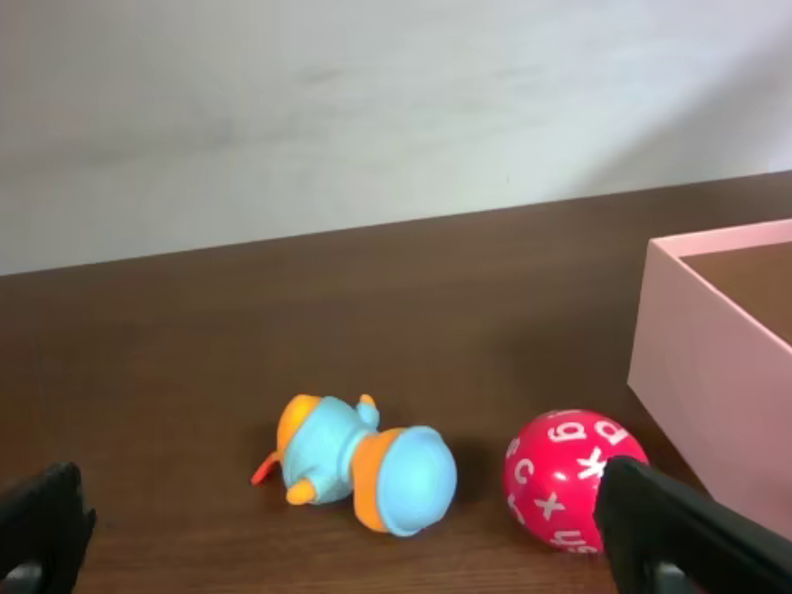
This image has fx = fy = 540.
Q1. does the gripper need to shift right to line up with the red ball
A1. Yep

Q2. depth of the blue-and-orange duck toy
A rough figure will do.
A2. ~281 mm

Q3. How much more forward travel do the fingers need to be level with the red ball? A rough figure will do.
A3. ~113 mm

